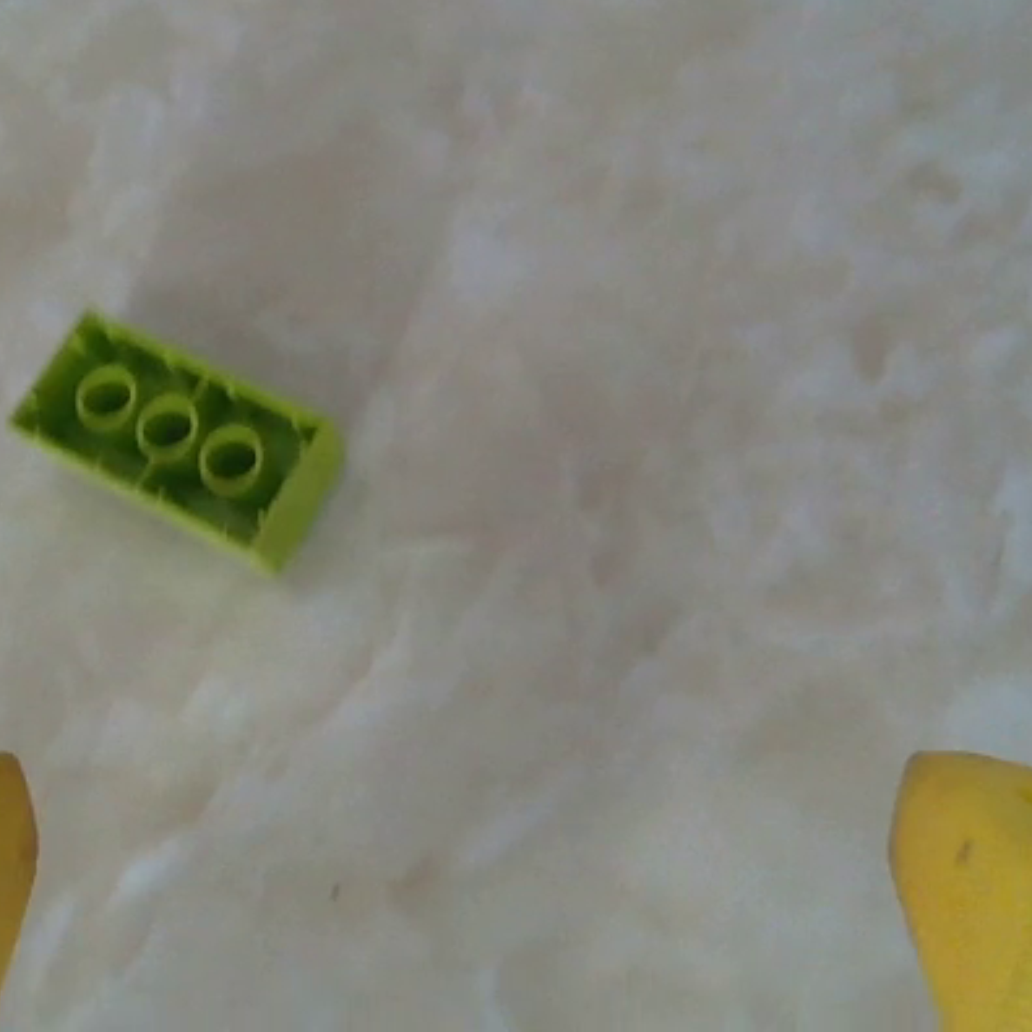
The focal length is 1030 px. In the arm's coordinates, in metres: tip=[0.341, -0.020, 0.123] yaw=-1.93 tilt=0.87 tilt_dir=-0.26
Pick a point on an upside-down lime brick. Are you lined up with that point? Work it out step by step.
Upside-down lime brick: pixel (178, 436)
Going straight down, the gripper lands at: (531, 836)
Error right in the image: about -0.073 m
Error up in the image: about 0.080 m
Image right, in the arm's axes = (cos(yaw), sin(yaw)) = (cos(-1.93), sin(-1.93)) = (-0.352, -0.936)
Image up, in the arm's axes = (-sin(yaw), cos(yaw)) = (0.936, -0.352)
Move = error right * image right + error up * image up = -0.073 * (-0.352, -0.936) + 0.080 * (0.936, -0.352) = (0.101, 0.040) m
New position = tip + move = (0.341, -0.020) + (0.101, 0.040) = (0.442, 0.020) m
Length of the move = sqrt(0.101^2 + 0.040^2) = 0.109 m
Lined up (within 0.02 m)? 0.109 >= 0.02, so no
